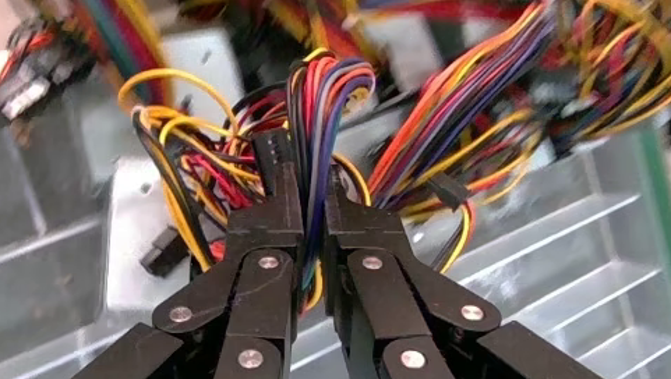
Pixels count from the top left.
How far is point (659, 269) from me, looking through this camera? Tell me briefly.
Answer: Estimated at 0.60 meters.
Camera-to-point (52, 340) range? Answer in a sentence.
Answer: It's about 0.41 meters away.
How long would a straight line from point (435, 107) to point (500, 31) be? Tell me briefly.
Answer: About 0.08 meters.
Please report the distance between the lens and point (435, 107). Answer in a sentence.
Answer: The camera is 0.29 meters from point (435, 107).
